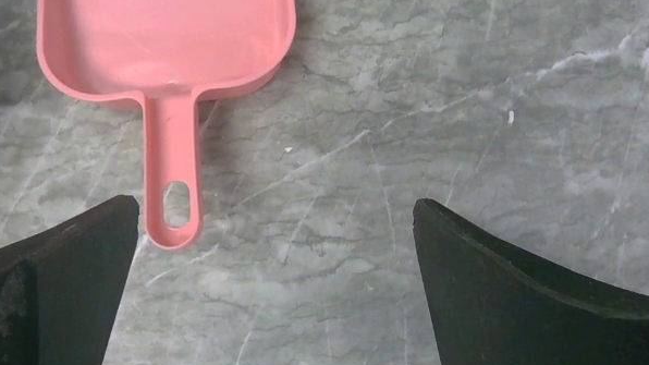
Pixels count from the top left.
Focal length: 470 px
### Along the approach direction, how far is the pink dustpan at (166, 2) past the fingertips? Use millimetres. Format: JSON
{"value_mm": 164}

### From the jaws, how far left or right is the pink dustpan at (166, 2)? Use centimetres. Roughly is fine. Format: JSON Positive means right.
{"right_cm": -7}

